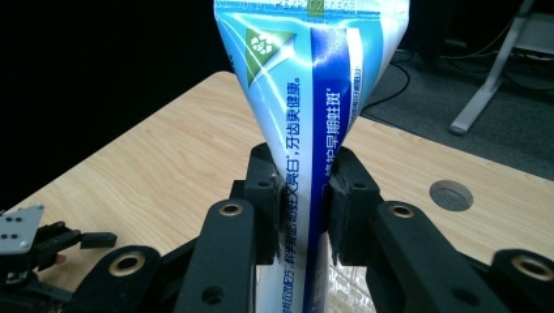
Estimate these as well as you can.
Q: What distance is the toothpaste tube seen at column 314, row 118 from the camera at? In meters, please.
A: Around 0.079 meters.
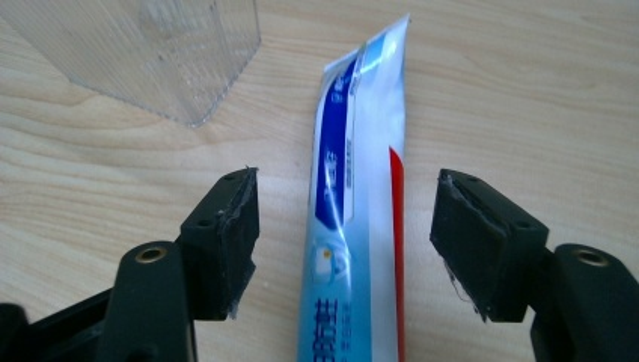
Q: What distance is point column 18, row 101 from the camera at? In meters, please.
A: Around 0.196 meters.
